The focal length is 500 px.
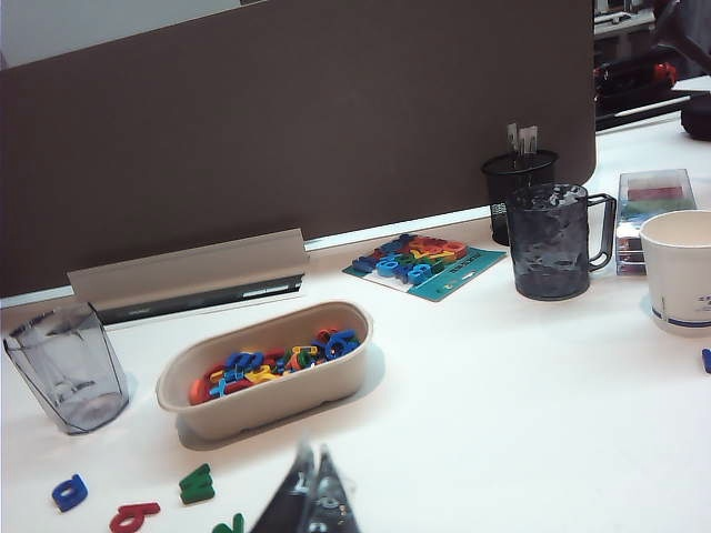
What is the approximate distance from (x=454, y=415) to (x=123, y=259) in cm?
61.6

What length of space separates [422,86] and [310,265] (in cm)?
28.9

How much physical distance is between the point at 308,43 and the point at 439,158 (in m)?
0.228

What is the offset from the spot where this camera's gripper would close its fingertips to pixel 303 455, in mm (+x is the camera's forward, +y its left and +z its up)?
(290, 35, -108)

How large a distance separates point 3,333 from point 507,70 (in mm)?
803

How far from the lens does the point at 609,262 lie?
547 millimetres

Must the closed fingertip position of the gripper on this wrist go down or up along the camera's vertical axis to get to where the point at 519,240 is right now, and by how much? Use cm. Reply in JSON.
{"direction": "up", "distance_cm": 6.1}

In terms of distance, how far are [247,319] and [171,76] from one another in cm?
33.9

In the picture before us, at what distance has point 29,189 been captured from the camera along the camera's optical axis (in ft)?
2.466

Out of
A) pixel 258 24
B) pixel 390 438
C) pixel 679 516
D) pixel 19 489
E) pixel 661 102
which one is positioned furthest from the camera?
pixel 661 102

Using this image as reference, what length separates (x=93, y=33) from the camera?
3.299ft

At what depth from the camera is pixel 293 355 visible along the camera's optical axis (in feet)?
1.496

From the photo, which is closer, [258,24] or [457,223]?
[258,24]

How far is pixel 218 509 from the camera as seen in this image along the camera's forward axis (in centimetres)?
35.8

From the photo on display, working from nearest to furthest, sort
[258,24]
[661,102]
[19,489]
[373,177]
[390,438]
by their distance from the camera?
[390,438]
[19,489]
[258,24]
[373,177]
[661,102]

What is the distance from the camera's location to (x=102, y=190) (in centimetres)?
74.6

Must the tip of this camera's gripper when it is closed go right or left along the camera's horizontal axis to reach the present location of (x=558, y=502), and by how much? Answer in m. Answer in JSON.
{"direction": "right", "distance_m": 0.126}

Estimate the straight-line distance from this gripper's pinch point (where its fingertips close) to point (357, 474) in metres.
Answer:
0.284

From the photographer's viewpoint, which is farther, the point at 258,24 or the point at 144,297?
the point at 144,297

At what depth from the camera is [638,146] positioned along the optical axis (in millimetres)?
898

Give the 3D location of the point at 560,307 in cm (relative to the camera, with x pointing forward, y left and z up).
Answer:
(49.1, -19.2, -4.1)

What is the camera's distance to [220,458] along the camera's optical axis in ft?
1.326

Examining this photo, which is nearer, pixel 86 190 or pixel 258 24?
pixel 258 24

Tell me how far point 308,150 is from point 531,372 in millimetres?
439

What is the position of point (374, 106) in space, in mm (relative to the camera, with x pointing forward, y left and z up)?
(676, -17, 212)

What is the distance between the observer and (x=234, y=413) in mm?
403

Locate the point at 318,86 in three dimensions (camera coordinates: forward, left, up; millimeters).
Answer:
(668, 58, 236)
